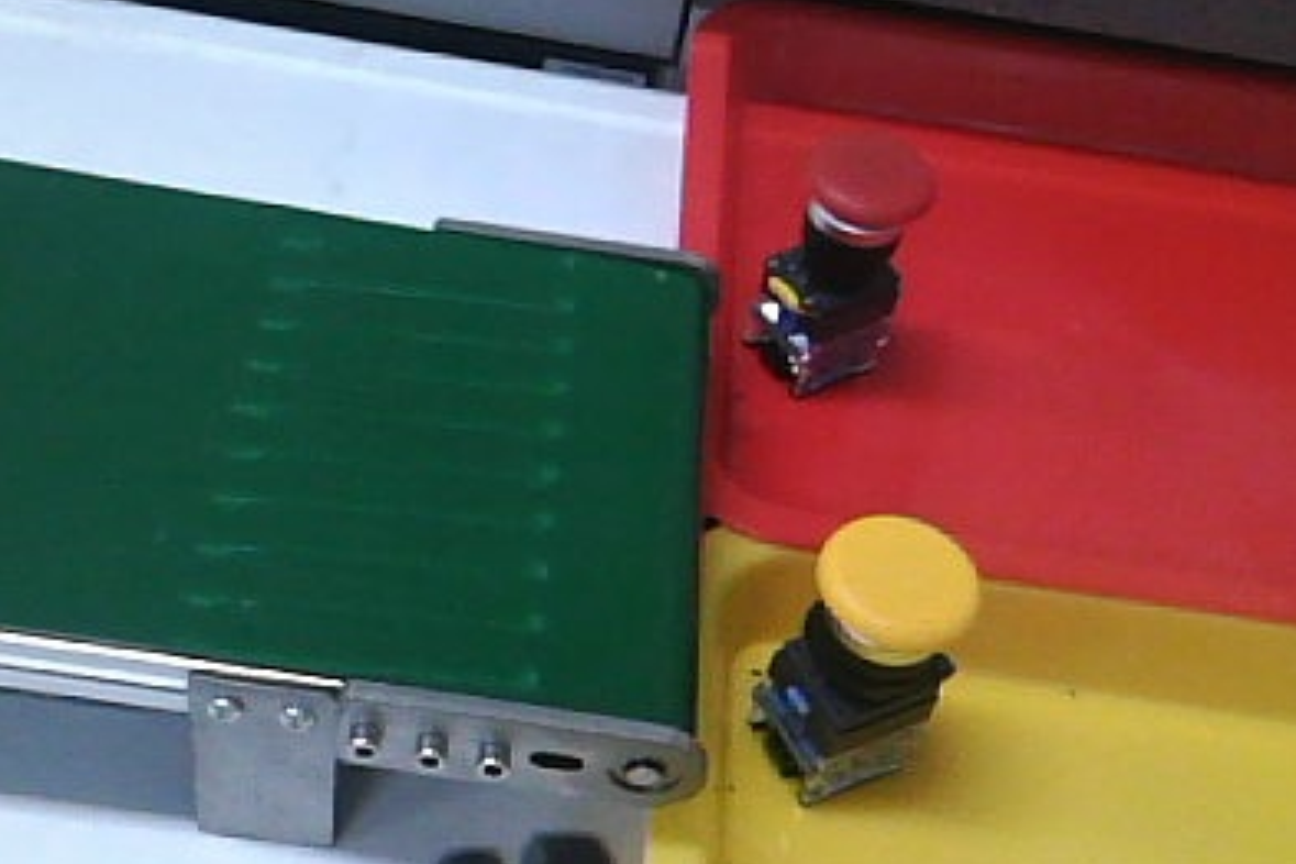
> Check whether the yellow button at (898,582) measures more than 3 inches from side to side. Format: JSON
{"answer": false}
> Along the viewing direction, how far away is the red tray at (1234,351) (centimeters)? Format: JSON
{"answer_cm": 54.6}
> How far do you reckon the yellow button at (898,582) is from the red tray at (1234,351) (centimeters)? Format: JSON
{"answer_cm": 24.1}
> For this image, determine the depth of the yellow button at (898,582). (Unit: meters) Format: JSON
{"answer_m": 0.373}
